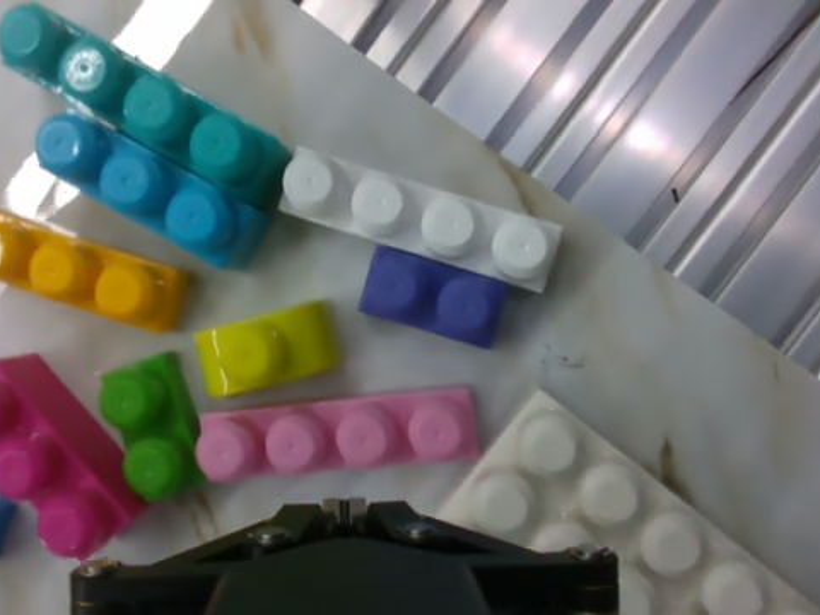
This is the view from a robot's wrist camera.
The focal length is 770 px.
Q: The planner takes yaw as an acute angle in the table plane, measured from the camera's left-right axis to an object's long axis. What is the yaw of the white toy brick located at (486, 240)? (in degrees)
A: Approximately 18°.
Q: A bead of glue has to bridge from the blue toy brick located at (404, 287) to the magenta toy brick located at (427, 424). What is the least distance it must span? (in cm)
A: Approximately 2 cm.
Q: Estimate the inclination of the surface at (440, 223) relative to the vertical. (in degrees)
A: Approximately 79°.
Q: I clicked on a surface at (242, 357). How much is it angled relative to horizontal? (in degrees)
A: Approximately 15°.
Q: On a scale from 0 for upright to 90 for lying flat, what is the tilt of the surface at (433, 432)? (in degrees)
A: Approximately 84°.
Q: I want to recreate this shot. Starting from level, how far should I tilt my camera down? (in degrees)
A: Approximately 88°.
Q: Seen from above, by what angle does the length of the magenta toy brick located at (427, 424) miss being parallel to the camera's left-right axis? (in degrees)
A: Approximately 7°.
